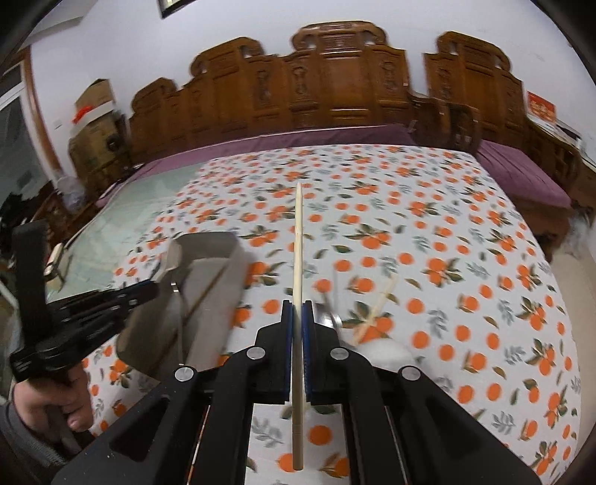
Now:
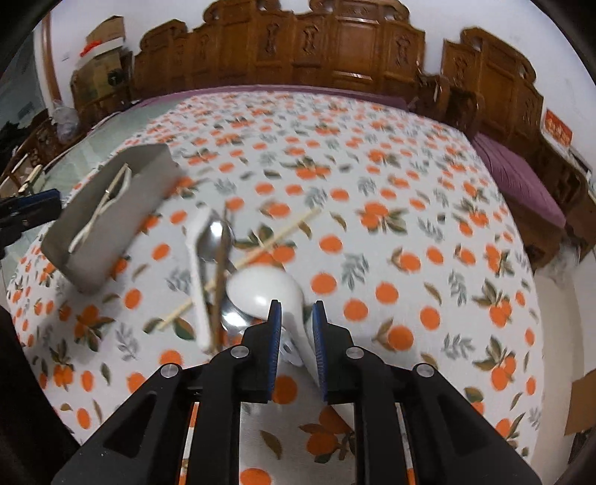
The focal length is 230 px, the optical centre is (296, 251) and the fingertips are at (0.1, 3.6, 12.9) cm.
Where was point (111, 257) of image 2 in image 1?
[214, 355]
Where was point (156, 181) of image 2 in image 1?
[237, 274]
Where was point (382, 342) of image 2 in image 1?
[468, 368]
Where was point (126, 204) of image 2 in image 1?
[220, 305]
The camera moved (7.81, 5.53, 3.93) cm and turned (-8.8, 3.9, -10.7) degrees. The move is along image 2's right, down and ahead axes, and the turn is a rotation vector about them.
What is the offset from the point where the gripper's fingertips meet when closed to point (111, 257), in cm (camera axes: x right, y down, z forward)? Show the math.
Match in image 1: (214, 355)
Lens distortion: too large to triangulate
Depth ≈ 18.8 cm
Right of the camera ≈ -19.9 cm
Down from the camera ≈ 0.6 cm
From the fingertips = (right, down, depth) - fingertips = (-19.9, 0.6, 18.8) - (0.1, 3.6, 12.9) = (-20.0, -3.0, 5.9) cm
Between the fingers? no
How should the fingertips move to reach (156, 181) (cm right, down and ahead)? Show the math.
Match in image 1: (237, 274)
Lens distortion: too large to triangulate
Depth ≈ 23.4 cm
Right of the camera ≈ -17.1 cm
Down from the camera ≈ -8.6 cm
From the fingertips = (right, down, depth) - fingertips = (-17.1, -8.6, 23.4) - (0.1, 3.6, 12.9) = (-17.2, -12.2, 10.5) cm
Between the fingers? no
